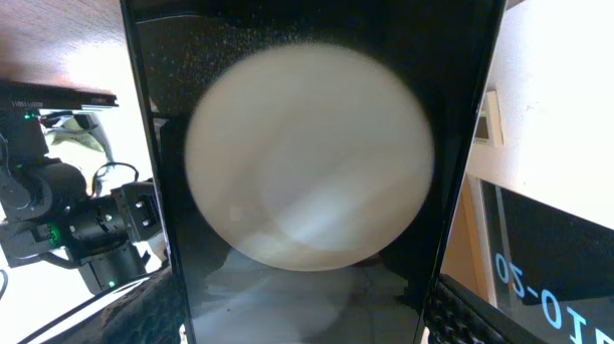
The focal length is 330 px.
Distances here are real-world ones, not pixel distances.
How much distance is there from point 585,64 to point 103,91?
0.729m

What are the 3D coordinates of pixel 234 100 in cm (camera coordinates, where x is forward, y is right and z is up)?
(7.2, -1.6, 1.6)

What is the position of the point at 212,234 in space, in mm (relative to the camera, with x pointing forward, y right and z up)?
(85, -24, -16)

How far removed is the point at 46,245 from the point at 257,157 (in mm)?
455

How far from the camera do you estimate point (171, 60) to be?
0.229 ft

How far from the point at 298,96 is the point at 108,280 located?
17.89 inches

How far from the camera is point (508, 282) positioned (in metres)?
0.919

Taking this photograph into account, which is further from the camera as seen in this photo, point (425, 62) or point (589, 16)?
point (589, 16)

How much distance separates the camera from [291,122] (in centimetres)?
7.4

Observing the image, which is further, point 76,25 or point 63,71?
point 63,71

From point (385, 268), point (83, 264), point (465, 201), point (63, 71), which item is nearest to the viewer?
point (385, 268)

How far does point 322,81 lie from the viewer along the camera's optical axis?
71 mm

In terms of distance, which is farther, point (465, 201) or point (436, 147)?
point (465, 201)

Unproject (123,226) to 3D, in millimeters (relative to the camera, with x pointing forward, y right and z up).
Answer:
(404, -228, -67)

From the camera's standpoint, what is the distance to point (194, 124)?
7.5 centimetres

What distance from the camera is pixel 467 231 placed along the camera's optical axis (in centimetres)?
96.2

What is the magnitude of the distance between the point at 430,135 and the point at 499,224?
3.317ft

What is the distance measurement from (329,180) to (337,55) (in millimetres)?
28

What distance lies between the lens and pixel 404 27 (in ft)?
0.219

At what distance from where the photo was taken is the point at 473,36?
0.067 meters

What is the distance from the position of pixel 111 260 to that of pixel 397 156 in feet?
1.467

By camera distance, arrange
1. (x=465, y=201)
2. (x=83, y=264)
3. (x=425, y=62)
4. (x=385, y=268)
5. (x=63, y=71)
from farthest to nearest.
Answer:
(x=465, y=201) > (x=83, y=264) > (x=63, y=71) > (x=385, y=268) > (x=425, y=62)

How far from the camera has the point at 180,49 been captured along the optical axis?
0.226 ft
